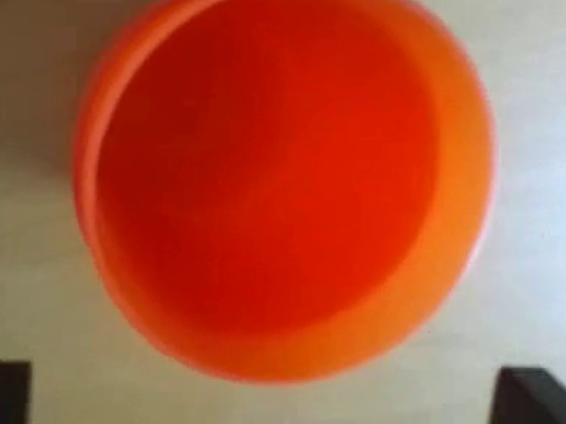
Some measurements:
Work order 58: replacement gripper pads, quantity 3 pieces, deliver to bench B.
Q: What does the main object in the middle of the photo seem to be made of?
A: It seems to be made of smooth plastic.
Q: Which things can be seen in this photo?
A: A round, open orange-red cup or bowl, a pale surface beneath it, and dark gripper tips at the bottom corners are in view.
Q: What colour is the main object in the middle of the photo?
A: Bright orange-red
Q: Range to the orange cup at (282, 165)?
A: 29.6 centimetres
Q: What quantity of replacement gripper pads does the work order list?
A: 3 pieces
